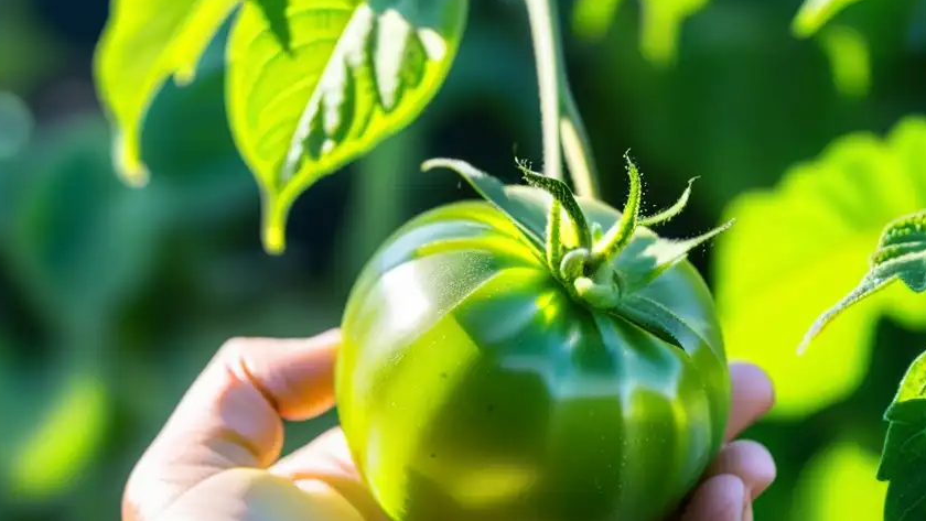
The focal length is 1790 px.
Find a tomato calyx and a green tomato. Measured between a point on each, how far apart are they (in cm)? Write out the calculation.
Tomato calyx: at (587, 239), depth: about 36.4 cm
Green tomato: at (526, 389), depth: about 36.2 cm
Gap in the image plane: about 3.3 cm
Depth gap = 36.4 - 36.2 = 0.2 cm
Total distance = sqrt(gap in the image plane^2 + depth gap^2) = sqrt(3.3^2 + 0.2^2) = 3.3 cm
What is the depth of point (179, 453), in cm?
44.7
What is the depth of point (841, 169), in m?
0.49
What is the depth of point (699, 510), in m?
0.41
